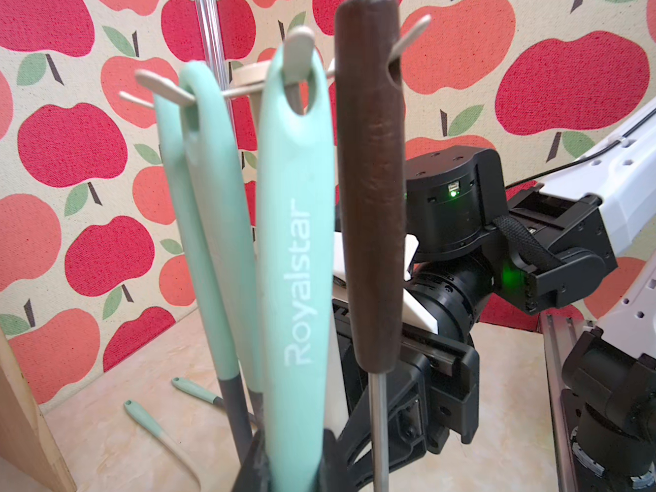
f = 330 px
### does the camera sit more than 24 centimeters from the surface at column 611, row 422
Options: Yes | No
Yes

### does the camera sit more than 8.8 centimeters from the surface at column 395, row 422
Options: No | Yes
Yes

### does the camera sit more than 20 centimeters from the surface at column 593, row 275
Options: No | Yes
Yes

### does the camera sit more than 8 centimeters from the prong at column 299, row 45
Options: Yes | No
No

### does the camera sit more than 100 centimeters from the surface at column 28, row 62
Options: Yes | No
No

